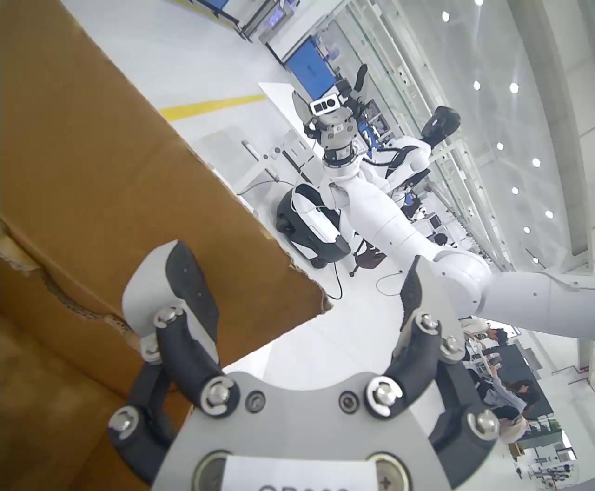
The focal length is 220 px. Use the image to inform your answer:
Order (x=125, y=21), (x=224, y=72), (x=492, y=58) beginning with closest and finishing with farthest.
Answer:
(x=125, y=21) → (x=224, y=72) → (x=492, y=58)

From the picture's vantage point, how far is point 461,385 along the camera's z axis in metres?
0.071

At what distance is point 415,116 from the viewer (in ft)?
20.171

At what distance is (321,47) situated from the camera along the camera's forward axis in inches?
209.98

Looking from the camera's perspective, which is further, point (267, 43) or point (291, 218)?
point (267, 43)

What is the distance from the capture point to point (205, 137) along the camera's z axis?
1649mm

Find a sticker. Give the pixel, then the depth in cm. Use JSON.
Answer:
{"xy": [297, 474], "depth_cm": 4.7}

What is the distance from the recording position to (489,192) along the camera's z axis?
6.476m

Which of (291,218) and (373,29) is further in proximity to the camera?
(373,29)

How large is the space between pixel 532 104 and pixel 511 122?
23.80 inches

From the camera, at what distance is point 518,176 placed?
5.932 m

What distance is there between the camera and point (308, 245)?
70.16 inches

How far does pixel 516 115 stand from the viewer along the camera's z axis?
5.251 metres

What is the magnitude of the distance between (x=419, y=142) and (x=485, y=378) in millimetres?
3804

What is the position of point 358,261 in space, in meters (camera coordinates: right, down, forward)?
(0.602, 0.168, 2.402)

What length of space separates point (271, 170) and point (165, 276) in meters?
2.273

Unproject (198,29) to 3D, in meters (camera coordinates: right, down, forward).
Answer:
(-1.276, -2.621, 2.518)

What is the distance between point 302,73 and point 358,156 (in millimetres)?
6554
